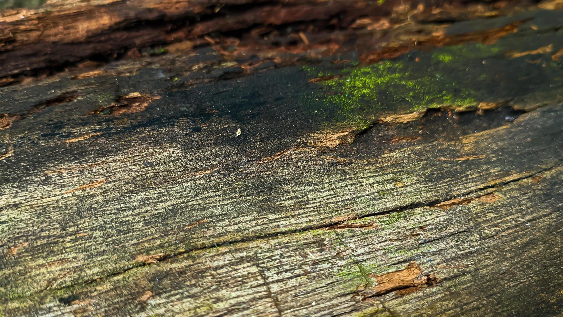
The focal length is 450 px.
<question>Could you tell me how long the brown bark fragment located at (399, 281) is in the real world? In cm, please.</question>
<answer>~3.5 centimeters</answer>
